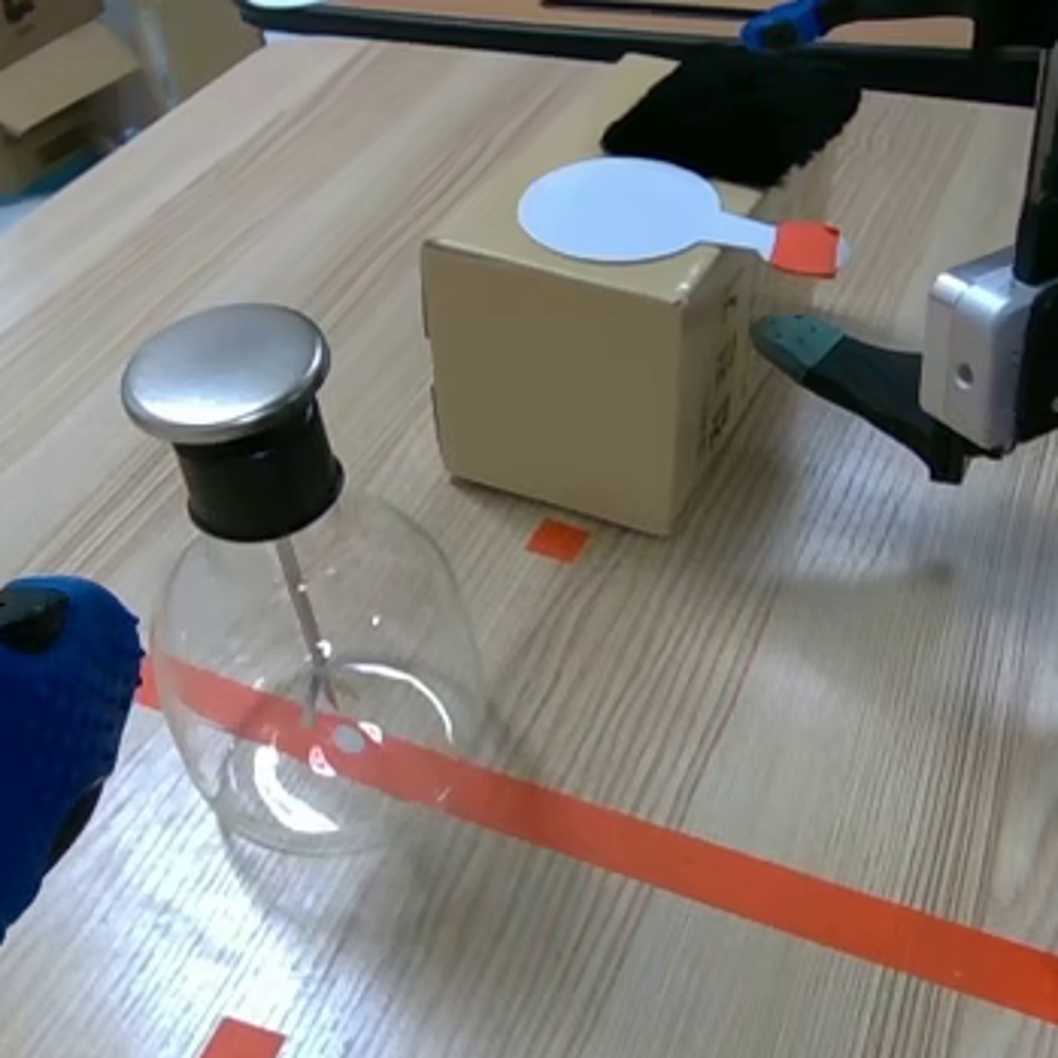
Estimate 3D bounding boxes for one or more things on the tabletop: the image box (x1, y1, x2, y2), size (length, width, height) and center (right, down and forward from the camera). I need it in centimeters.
clear glass bottle: [121, 306, 485, 855], [7.8, 6.5, 15.5], [-6.1, 2.7, 32.3] cm

